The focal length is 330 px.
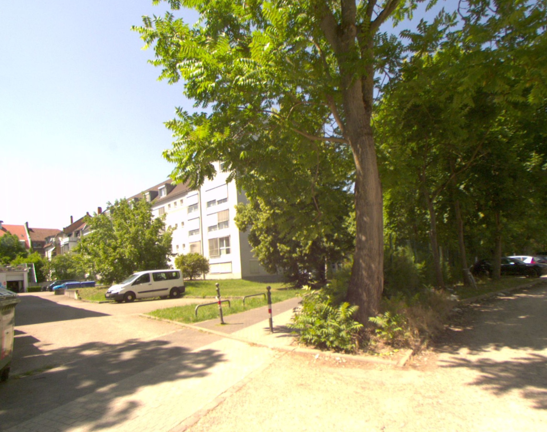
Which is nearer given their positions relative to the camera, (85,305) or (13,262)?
(85,305)

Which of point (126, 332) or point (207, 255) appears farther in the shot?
point (207, 255)

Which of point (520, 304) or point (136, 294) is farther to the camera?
point (136, 294)

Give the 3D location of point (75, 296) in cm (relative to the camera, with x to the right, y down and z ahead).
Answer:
(-1625, 660, 2576)

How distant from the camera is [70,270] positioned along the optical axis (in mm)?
64667

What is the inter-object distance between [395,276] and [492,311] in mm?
3596

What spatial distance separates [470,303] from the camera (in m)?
10.2

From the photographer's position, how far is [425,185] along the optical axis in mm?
12582

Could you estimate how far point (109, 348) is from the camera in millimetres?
6760

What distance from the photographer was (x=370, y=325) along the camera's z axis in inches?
206

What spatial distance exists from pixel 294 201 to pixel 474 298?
803 cm

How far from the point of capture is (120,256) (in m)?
26.6

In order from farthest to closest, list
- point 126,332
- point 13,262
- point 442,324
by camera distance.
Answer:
point 13,262, point 126,332, point 442,324

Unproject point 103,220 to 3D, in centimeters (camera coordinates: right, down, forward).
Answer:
(-1444, 50, 2782)

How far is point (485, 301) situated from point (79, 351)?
12342 millimetres

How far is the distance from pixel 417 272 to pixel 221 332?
6641mm

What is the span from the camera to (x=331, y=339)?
4.95 m

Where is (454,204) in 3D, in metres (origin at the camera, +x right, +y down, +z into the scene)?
(7.57, -0.39, 14.04)

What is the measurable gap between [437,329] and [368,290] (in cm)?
232

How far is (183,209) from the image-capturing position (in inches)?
1807

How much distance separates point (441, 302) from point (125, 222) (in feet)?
92.2

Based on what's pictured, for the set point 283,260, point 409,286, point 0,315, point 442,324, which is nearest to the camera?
point 0,315

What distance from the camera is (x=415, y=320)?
6198 millimetres
